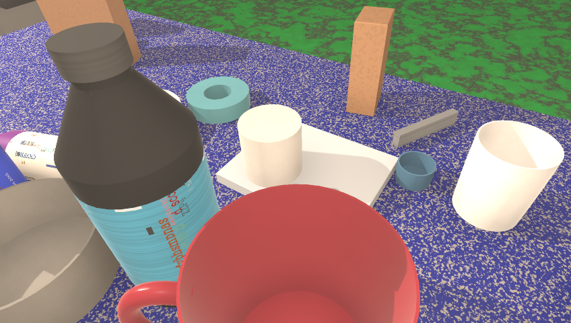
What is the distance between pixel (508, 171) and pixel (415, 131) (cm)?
12.0
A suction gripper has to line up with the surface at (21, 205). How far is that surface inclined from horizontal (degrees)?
88
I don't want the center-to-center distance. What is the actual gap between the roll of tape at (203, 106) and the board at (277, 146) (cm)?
4.6
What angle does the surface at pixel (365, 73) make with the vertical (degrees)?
0
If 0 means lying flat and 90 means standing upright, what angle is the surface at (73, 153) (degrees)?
57
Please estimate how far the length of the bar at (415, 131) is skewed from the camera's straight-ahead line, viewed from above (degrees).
64
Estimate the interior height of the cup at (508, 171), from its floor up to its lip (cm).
5.9
